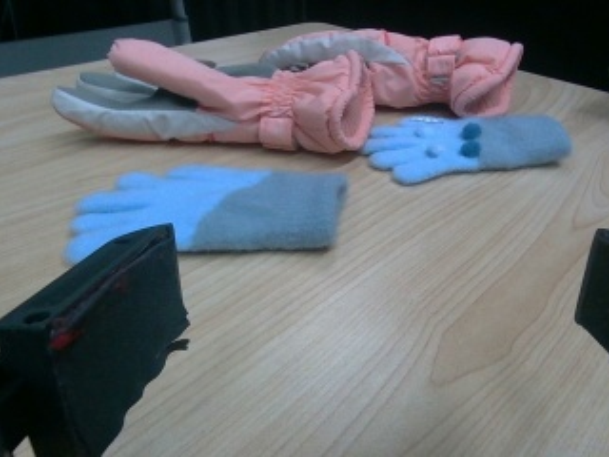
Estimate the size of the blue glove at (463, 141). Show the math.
Physical span ≈ 12.6 cm
Edges: (370, 156), (562, 127)
Apparent span = √((562 − 370)² + (156 − 127)²) = 194 px
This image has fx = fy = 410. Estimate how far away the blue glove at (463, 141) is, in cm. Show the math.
Depth = focal length × physical span / apparent span = 410 × 12.6 / 194 = 26.6 cm
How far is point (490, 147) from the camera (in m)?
0.260
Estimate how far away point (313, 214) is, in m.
0.203
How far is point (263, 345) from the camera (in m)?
0.153
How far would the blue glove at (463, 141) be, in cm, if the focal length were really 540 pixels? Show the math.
Depth = focal length × physical span / apparent span = 540 × 12.6 / 194 = 35.1 cm
